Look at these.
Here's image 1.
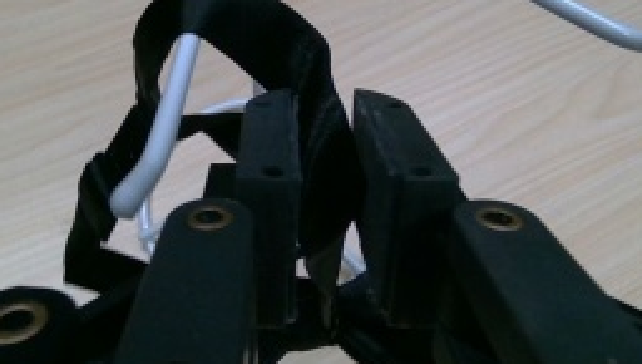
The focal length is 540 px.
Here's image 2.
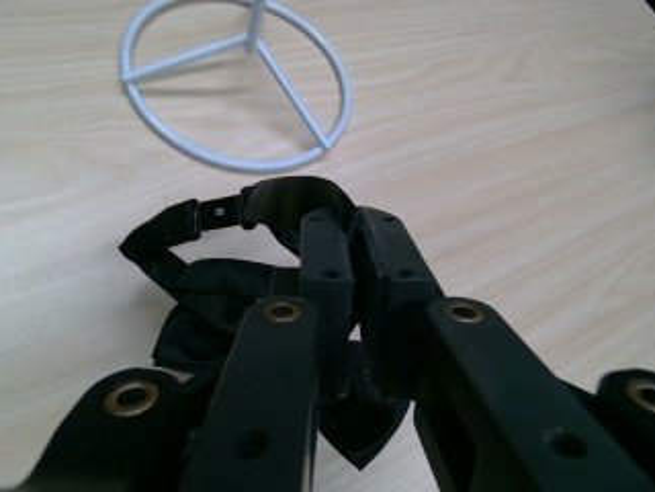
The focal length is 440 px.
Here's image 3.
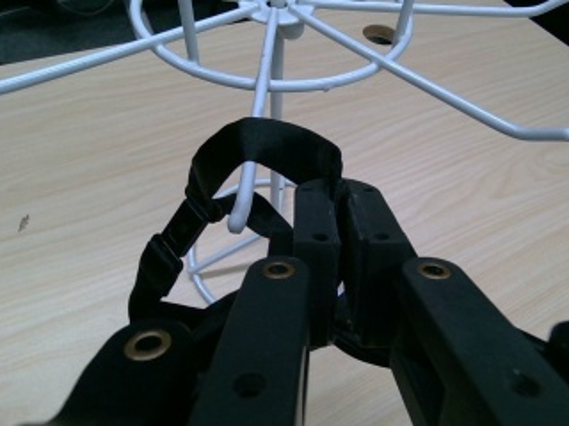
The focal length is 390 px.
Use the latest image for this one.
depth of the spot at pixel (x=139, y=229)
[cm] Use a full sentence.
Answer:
Measured from the camera, the spot at pixel (x=139, y=229) is 32.0 cm away.
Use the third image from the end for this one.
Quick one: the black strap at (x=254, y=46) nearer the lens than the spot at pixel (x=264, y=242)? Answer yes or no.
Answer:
No
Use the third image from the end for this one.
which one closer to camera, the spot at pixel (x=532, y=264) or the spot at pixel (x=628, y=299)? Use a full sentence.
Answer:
Looking at the spot at pixel (x=532, y=264) and the spot at pixel (x=628, y=299), the camera sits closer to the spot at pixel (x=532, y=264).
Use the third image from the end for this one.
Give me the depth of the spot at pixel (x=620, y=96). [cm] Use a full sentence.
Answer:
From the look of it, the spot at pixel (x=620, y=96) is 36.2 cm from the camera.
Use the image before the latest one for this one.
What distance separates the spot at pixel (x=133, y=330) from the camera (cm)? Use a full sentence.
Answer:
The spot at pixel (x=133, y=330) lies at roughly 19.0 cm from the camera.
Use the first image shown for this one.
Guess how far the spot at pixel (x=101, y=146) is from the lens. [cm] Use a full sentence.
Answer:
Measured from the camera, the spot at pixel (x=101, y=146) is 31.1 cm away.
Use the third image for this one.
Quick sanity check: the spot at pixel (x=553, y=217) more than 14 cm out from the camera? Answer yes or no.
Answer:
Yes
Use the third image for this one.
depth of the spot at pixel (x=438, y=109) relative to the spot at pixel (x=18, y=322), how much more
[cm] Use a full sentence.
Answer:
Depth-wise, the spot at pixel (x=438, y=109) exceeds the spot at pixel (x=18, y=322) by 15.0 cm.
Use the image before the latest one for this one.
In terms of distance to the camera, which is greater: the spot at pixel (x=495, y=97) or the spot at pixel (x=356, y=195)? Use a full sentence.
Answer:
Out of the spot at pixel (x=495, y=97) and the spot at pixel (x=356, y=195), the one further from the camera is the spot at pixel (x=495, y=97).
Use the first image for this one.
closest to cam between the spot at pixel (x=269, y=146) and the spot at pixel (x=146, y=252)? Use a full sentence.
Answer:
Comparing the spot at pixel (x=269, y=146) and the spot at pixel (x=146, y=252), the smaller distance from the camera belongs to the spot at pixel (x=269, y=146).
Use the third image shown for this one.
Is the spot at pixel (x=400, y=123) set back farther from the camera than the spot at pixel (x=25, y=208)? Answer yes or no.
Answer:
Yes
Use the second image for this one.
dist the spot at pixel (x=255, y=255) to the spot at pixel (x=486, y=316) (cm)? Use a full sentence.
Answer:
The 3D distance between the spot at pixel (x=255, y=255) and the spot at pixel (x=486, y=316) comes to 16.2 cm.
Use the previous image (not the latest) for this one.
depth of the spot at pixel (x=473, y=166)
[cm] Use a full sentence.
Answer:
The depth of the spot at pixel (x=473, y=166) is 30.4 cm.
